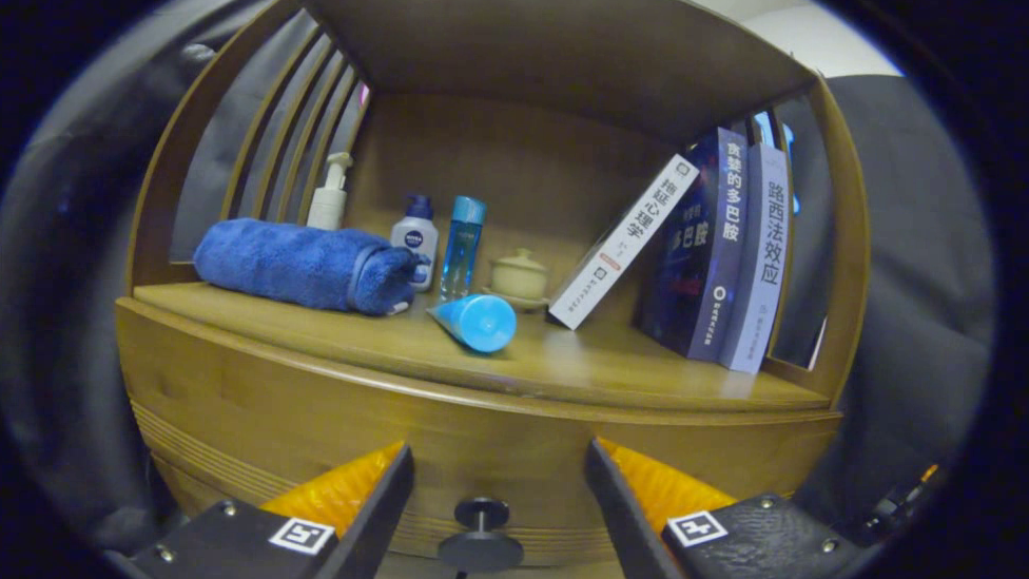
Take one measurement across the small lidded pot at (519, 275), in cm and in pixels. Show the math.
Real size ≈ 6.4 cm
Edges: (491, 274), (548, 274)
Apparent size = 548 − 491 = 57 px
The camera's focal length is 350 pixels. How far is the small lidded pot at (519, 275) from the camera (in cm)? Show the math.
Depth = focal length × real size / apparent size = 350 × 6.4 / 57 = 39.3 cm
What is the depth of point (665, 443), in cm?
14.5
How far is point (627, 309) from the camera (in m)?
0.47
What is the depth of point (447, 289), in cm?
40.5
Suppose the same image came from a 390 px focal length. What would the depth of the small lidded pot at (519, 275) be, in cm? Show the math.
Depth = focal length × real size / apparent size = 390 × 6.4 / 57 = 43.8 cm
